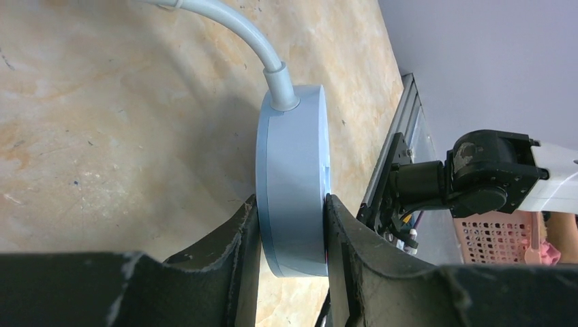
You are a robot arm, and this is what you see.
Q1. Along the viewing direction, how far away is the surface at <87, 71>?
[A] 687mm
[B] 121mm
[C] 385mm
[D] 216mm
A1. [B]

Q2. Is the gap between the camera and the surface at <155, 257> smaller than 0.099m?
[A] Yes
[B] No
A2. [B]

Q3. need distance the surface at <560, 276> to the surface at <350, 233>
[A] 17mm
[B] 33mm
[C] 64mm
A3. [C]

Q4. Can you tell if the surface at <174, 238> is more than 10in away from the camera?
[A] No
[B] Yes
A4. [A]

